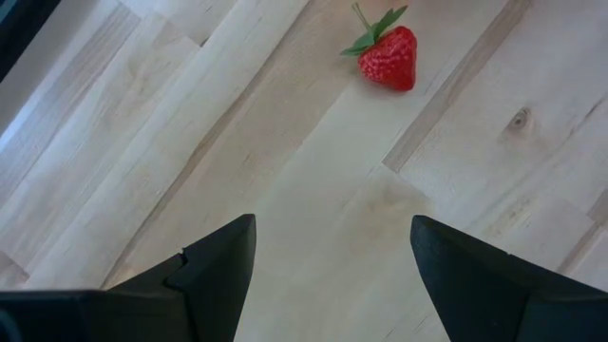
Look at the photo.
how much to move the arm left or right and up or down so it lines up with the small strawberry
[cm]
Answer:
3.0 centimetres to the right, then 6.1 centimetres up
